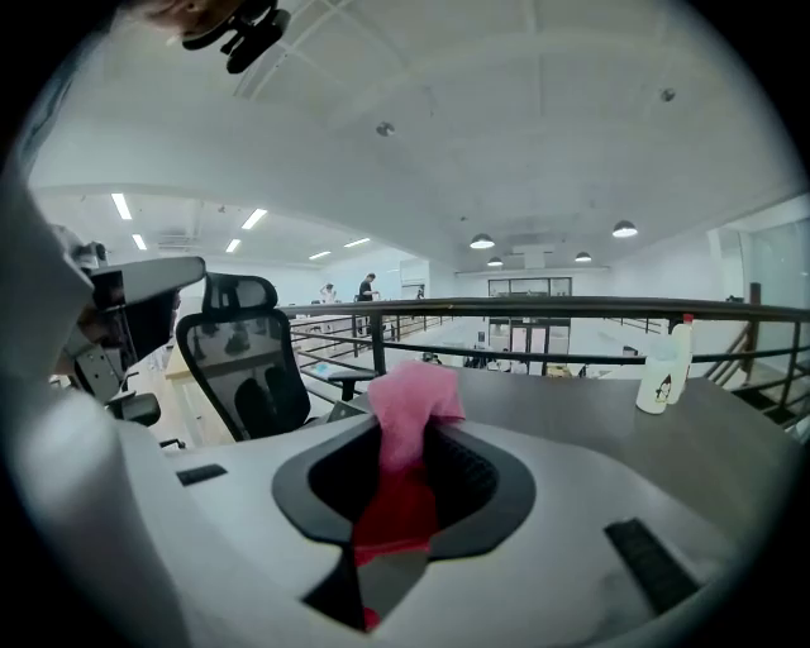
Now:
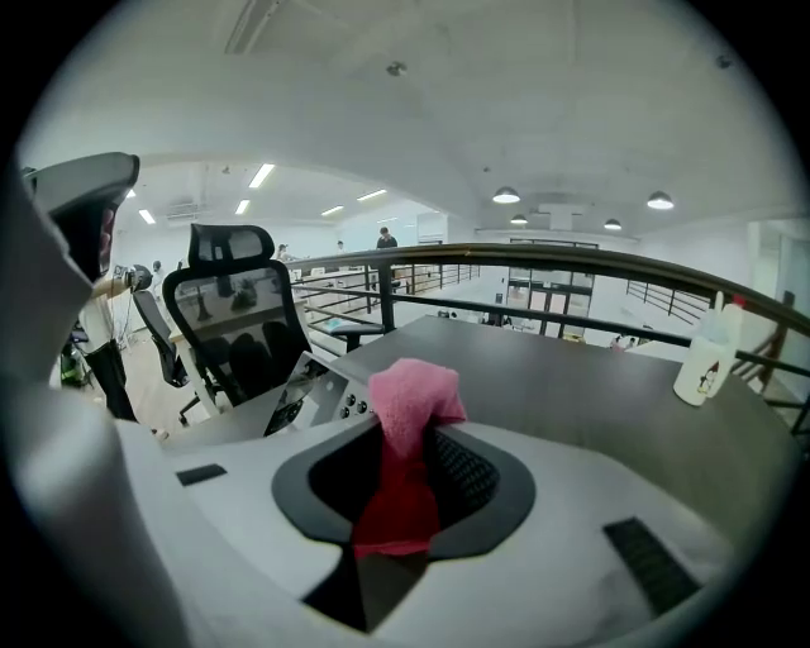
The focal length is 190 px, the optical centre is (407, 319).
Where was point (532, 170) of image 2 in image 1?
[504, 216]
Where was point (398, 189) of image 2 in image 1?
[381, 238]
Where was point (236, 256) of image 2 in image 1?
[242, 304]
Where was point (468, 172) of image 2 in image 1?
[447, 221]
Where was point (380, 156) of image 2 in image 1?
[367, 208]
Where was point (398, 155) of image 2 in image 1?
[383, 207]
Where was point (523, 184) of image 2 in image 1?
[497, 228]
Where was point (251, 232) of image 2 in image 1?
[256, 282]
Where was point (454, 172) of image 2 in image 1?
[434, 222]
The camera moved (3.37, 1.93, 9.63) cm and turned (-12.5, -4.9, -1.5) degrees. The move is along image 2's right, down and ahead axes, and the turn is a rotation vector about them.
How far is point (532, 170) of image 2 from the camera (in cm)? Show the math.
Same point in image 1: (504, 216)
Lens distortion: too large to triangulate
Depth by eye ~ 323.6 cm
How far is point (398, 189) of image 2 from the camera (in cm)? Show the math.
Same point in image 1: (381, 238)
Lens distortion: too large to triangulate
Depth by eye ~ 278.5 cm
